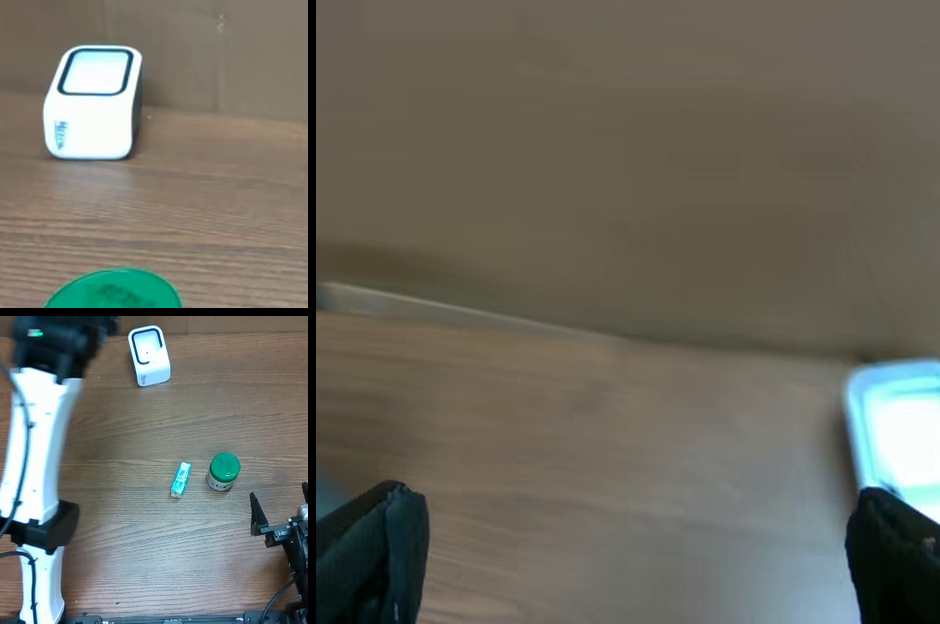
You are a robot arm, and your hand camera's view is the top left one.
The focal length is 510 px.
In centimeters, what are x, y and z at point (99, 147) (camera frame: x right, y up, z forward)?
(-5.3, 0.7, 54.2)

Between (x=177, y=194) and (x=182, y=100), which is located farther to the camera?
(x=182, y=100)

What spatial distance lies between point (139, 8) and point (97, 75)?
12.4 cm

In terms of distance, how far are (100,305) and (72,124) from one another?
0.315 metres

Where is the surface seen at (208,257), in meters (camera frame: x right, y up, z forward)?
(0.044, -0.080, 0.398)

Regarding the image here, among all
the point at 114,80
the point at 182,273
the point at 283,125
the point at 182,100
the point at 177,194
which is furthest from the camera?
the point at 182,100

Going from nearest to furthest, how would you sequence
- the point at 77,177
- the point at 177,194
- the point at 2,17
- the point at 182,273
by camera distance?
the point at 182,273 < the point at 177,194 < the point at 77,177 < the point at 2,17

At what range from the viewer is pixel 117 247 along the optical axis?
41.8cm

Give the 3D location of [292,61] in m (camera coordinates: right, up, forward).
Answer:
(0.167, 0.111, 0.587)

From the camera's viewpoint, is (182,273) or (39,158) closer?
(182,273)

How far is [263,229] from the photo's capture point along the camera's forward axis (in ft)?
1.396

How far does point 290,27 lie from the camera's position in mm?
571

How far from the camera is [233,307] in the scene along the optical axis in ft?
1.147

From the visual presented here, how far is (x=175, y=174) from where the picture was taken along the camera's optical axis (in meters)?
0.517

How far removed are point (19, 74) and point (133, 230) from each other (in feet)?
1.274

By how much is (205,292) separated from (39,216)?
17.3 centimetres

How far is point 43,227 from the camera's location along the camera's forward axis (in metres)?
0.450

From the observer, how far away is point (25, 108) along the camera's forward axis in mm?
689

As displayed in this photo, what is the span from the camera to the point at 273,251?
399mm

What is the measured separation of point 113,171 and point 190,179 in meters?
0.080

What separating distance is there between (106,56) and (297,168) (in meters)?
0.246

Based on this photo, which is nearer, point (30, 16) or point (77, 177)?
point (77, 177)

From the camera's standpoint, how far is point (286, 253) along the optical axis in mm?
393
